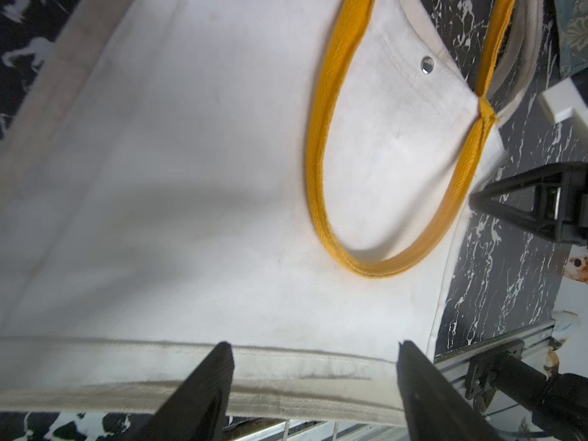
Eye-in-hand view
Which side would I find the fabric at (193, 132) on relative to my fingers, left or right? -> Left.
If we only count the gripper's forward direction, how far is the fabric at (193, 132) from the fingertips? -> 0.071 metres.
What is the full left/right, up/down, forward/back move of the jaws toward the yellow handle? -> Right by 0.004 metres, then up by 0.074 metres, then forward by 0.095 metres.
which way in the cam pic up or down so the jaws face the fabric at (193, 132) -> Up.
